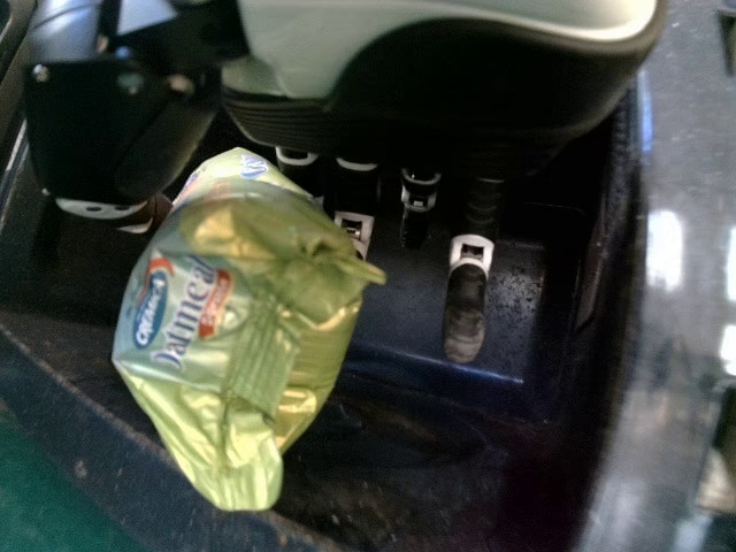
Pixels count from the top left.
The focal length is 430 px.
The surface at <30, 368> closer than the surface at <622, 335>? Answer: Nope.
Measure the straight-line distance from the surface at <622, 335> to the surface at <682, 82>. (in cm) A rough figure will do. Answer in a sentence. Answer: The distance from the surface at <622, 335> to the surface at <682, 82> is 6 cm.
Let me check the distance from the surface at <635, 498> to the surface at <522, 366>. (in cm) A rough figure will do. Answer in a sentence. Answer: The estimated distance from the surface at <522, 366> to the surface at <635, 498> is 26 cm.
Which one is more in the foreground, the surface at <677, 253> or the surface at <522, 366>? Answer in a sentence. Answer: Checking the surface at <677, 253> against the surface at <522, 366>, the one with less depth is the surface at <677, 253>.
